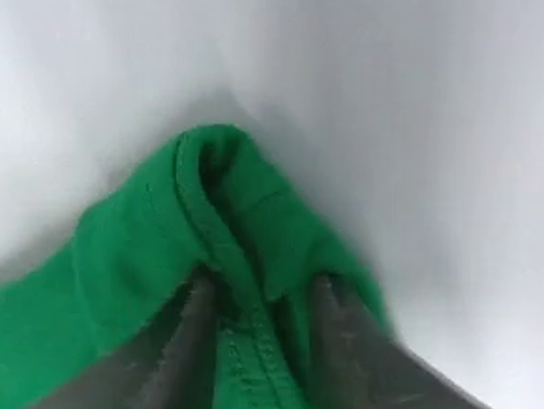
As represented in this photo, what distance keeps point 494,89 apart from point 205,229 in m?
0.065

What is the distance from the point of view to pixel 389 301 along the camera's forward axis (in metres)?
0.164

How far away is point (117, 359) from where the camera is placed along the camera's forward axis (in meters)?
0.101

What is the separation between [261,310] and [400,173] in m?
0.042

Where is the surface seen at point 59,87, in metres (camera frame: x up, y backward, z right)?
(0.026, -0.166, -0.049)

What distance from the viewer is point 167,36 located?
15.6 cm

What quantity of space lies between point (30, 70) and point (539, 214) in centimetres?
11.7

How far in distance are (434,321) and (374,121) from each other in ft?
0.160

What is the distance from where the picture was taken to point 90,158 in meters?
0.170

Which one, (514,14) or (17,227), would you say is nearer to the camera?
(514,14)

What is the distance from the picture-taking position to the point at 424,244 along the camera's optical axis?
158 millimetres

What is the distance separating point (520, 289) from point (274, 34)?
0.250 feet

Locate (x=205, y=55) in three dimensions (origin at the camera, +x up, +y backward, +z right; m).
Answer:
(0.031, -0.155, -0.014)

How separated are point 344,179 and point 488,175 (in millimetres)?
30

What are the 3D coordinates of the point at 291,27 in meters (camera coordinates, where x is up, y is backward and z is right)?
(0.035, -0.149, 0.004)

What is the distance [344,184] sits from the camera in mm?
157

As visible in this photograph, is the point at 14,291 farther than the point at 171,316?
Yes

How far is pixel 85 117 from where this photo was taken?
0.167m

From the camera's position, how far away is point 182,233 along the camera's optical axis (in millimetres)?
155

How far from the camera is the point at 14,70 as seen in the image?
0.547ft
